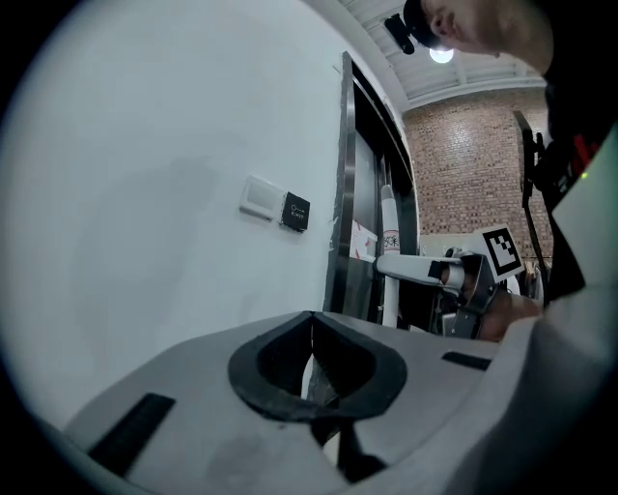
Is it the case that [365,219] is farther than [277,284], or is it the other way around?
[365,219]

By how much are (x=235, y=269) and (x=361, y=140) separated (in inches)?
52.35

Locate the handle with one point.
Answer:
[389, 253]

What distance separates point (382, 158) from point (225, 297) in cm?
156.3

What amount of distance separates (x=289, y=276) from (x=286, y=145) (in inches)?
14.72

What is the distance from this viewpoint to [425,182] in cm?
199.1

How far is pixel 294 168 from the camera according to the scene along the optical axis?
1.278 feet

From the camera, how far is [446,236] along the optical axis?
158.6cm

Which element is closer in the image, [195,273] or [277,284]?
[195,273]

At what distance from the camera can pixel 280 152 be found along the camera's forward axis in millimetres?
356

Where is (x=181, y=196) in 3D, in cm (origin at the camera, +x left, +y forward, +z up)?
(23.7, 20.8, 9.1)

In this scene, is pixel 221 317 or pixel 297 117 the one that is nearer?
pixel 221 317

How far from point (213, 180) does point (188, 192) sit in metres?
0.056

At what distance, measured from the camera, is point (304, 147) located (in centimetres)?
41.6

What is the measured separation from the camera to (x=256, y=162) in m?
0.311

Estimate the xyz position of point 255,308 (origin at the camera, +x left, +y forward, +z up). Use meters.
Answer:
(0.128, 0.313, -0.146)

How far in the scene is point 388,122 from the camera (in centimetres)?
123.1

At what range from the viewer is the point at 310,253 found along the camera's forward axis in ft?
1.427
